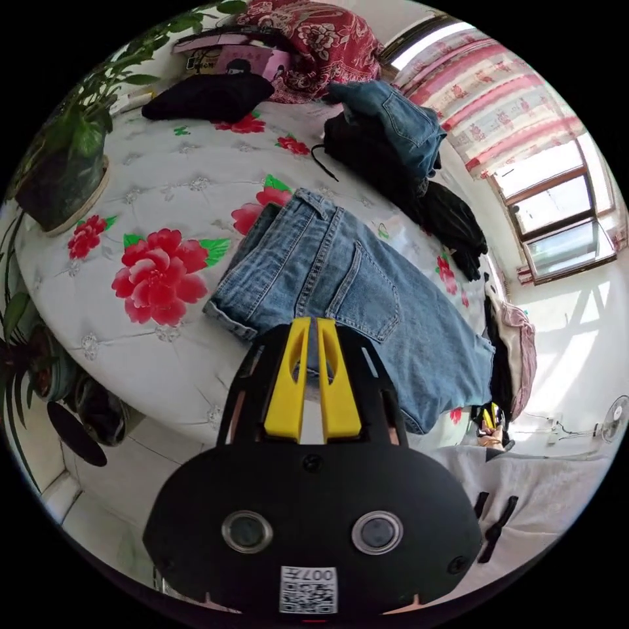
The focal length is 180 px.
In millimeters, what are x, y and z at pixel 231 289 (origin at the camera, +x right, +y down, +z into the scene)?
(-86, -31, 174)

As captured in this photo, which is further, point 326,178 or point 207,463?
point 326,178

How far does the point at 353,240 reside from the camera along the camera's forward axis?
27.9 cm

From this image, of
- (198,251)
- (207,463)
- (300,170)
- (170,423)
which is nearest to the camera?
(207,463)

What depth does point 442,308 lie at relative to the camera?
428 mm

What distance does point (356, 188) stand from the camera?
0.384 metres

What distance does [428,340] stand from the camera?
0.378 m

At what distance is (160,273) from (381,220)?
463 mm

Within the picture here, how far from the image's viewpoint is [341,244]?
26.0cm

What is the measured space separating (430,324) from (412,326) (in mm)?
82

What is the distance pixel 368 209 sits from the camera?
385mm

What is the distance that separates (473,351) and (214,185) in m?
0.853

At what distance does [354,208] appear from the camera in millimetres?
359

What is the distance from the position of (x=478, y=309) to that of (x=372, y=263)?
83.5 cm

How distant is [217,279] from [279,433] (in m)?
0.214

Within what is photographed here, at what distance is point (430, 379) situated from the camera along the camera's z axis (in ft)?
1.148

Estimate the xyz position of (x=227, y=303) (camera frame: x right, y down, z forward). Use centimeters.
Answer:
(-8.9, -1.7, 17.1)

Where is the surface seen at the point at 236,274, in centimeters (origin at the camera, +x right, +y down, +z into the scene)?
(-8.5, -4.8, 18.0)

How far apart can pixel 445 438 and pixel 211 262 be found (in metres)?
0.715

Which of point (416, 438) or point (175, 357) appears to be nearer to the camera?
point (175, 357)

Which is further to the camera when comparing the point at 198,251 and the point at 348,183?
the point at 348,183

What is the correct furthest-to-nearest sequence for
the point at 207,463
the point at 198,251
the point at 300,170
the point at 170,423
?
the point at 300,170 → the point at 198,251 → the point at 170,423 → the point at 207,463

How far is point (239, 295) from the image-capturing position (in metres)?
0.178
